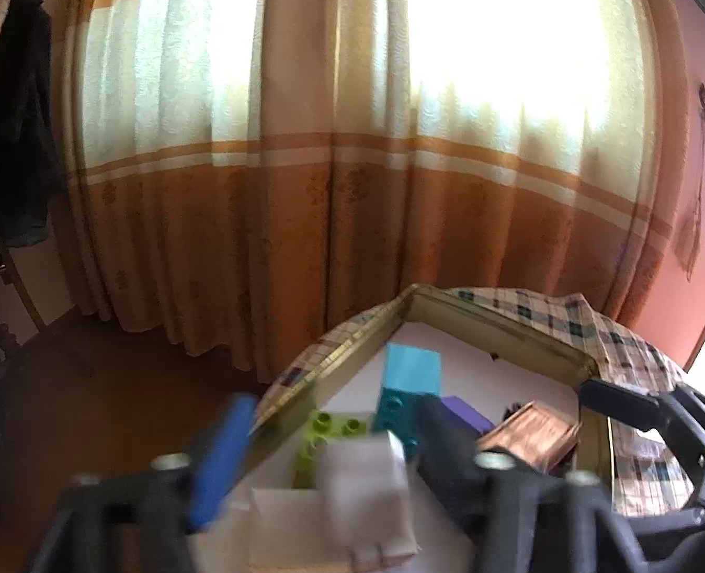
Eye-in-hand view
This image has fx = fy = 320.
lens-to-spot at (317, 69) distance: 53.0 centimeters
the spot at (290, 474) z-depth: 15.5 centimeters
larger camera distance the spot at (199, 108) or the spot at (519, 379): the spot at (199, 108)
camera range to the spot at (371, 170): 65.1 centimeters
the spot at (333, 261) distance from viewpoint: 74.6 centimeters
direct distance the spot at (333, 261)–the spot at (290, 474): 61.4 centimeters
